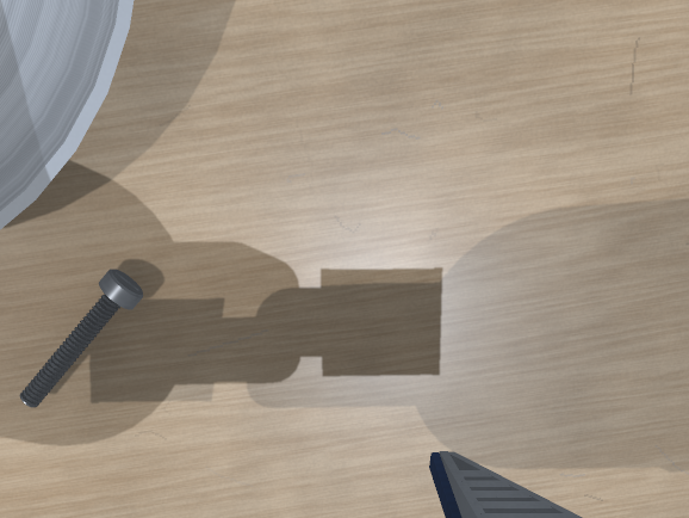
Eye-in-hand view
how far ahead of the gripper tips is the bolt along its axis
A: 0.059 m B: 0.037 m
B
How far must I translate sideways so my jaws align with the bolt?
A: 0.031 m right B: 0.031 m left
B
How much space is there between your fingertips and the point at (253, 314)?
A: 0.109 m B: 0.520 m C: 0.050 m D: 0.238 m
C
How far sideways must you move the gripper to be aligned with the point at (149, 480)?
0.017 m left
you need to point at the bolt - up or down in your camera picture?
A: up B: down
A
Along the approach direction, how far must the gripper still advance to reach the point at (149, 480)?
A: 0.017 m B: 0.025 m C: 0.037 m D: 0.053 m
C
